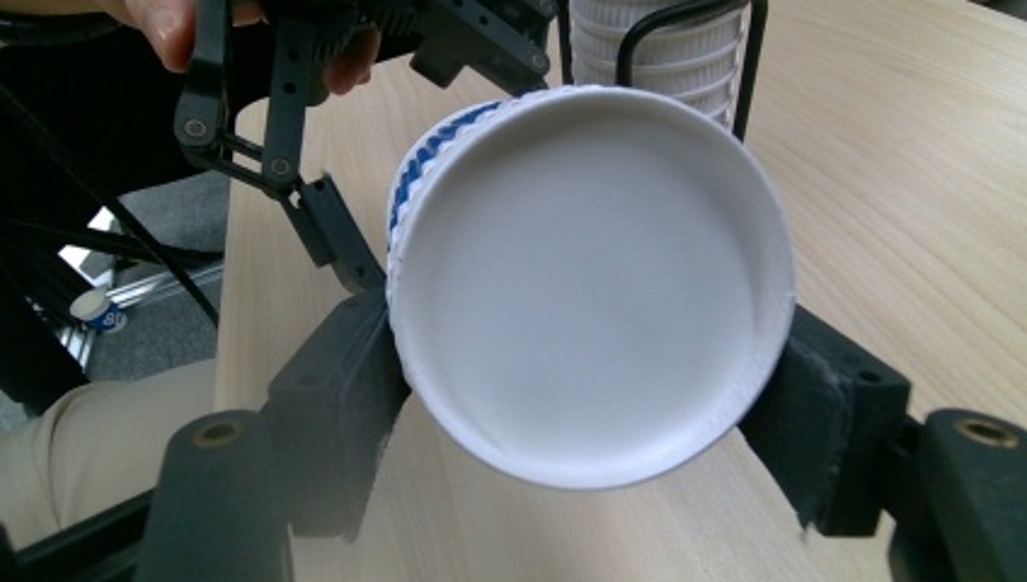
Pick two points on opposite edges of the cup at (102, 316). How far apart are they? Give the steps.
Real size ~ 11.5 cm
Edge pixels: (82, 296), (116, 331)
Apparent size = sqrt((116 - 82)**2 + (331 - 296)**2) = 49 px
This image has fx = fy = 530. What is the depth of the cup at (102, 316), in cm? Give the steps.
Distance = focal length * real size / apparent size = 530 * 11.5 / 49 = 124.4 cm
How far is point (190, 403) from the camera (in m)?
0.374
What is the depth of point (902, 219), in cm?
28.3
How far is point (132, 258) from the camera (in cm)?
131.6
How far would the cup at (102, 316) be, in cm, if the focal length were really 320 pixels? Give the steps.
Distance = focal length * real size / apparent size = 320 * 11.5 / 49 = 75.1 cm
